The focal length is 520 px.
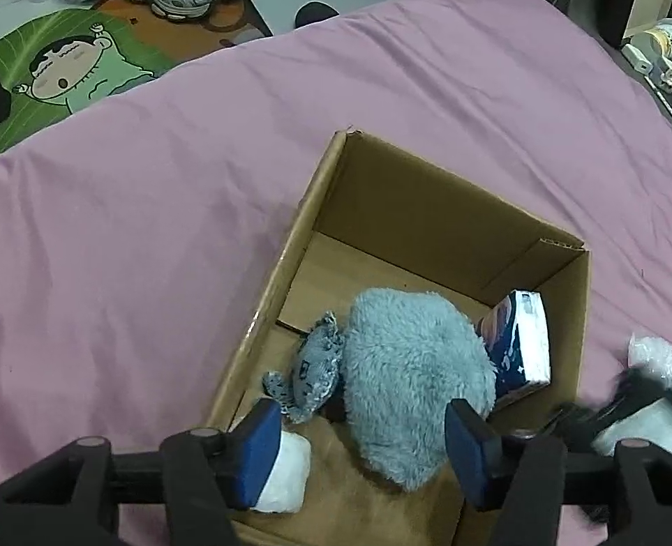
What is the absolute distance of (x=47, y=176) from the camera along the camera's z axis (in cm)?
30.2

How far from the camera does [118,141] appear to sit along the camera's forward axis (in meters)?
0.33

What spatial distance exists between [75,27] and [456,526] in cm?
114.9

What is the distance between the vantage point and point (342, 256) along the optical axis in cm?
33.6

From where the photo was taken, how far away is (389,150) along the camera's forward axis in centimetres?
26.8

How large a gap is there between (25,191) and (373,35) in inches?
12.94

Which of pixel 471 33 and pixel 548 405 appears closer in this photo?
pixel 548 405

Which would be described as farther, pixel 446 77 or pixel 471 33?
pixel 471 33

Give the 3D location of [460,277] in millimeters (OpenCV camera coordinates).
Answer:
(80, 3, 329)

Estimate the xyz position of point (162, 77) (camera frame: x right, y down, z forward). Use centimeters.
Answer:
(-13.6, -15.2, 37.1)

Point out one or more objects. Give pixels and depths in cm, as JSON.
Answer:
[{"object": "cardboard box", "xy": [259, 309], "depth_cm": 21.0}, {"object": "grey plush toy", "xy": [412, 380], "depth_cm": 23.5}]

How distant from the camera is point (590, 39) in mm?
573

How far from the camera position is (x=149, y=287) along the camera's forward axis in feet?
0.97

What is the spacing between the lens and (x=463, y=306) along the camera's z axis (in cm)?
33.9

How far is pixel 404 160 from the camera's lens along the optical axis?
0.27 meters

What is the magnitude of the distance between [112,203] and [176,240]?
0.165 ft

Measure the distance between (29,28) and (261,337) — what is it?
1.09 meters

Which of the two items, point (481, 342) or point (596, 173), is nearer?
point (481, 342)
